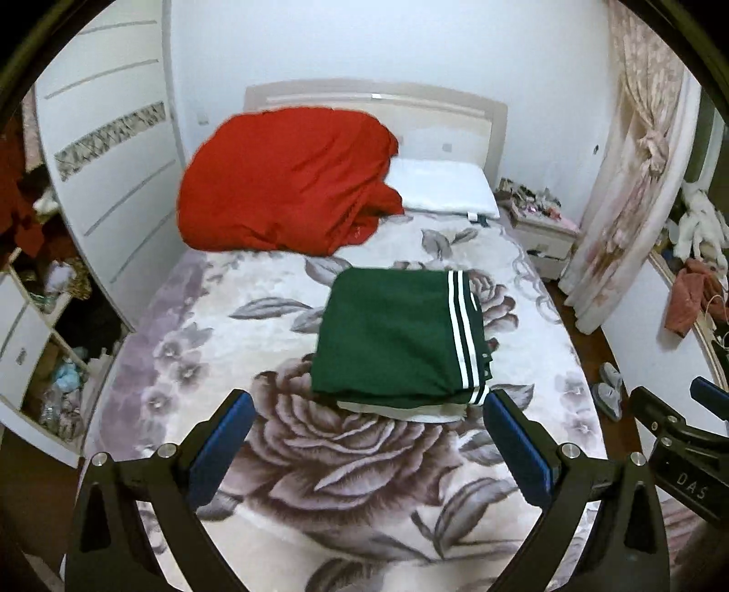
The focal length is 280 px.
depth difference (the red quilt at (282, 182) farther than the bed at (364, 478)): 0.339 m.
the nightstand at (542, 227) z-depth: 1.018 m.
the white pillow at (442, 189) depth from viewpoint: 0.958 m.
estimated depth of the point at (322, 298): 0.684 m.
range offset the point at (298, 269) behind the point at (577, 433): 0.306 m.
